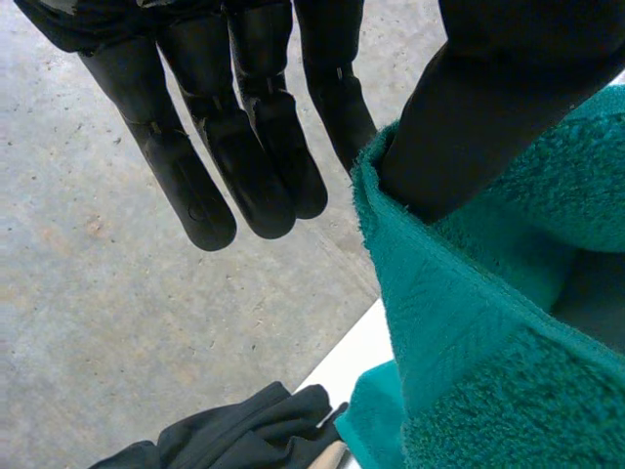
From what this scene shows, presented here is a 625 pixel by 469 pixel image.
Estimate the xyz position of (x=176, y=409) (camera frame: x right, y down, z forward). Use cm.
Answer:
(-21.2, 26.6, 58.9)

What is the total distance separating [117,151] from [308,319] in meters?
0.412

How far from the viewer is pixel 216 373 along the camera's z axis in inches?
23.91

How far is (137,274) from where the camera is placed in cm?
59.6

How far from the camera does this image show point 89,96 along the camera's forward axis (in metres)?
0.606

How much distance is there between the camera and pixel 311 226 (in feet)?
2.194

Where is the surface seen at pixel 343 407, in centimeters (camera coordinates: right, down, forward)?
(3.3, 19.0, 42.8)

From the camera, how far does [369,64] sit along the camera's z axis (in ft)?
2.385

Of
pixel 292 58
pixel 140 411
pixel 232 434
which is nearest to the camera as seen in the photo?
pixel 232 434

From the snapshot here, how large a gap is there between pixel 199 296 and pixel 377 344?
0.947ft

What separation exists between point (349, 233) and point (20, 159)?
53.0 centimetres

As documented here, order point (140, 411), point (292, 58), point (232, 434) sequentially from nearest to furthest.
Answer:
point (232, 434)
point (140, 411)
point (292, 58)

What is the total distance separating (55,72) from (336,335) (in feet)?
2.037

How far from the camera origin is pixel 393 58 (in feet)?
2.430

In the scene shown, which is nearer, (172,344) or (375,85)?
(172,344)

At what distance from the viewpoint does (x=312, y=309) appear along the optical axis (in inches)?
25.74

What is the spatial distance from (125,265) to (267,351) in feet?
0.858

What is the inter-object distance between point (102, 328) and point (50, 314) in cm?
7.5

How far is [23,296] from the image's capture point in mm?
557

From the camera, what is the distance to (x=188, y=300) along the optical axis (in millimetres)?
609

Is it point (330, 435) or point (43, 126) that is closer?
point (330, 435)

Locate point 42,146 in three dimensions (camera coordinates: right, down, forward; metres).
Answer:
(-0.416, -0.141, 0.583)
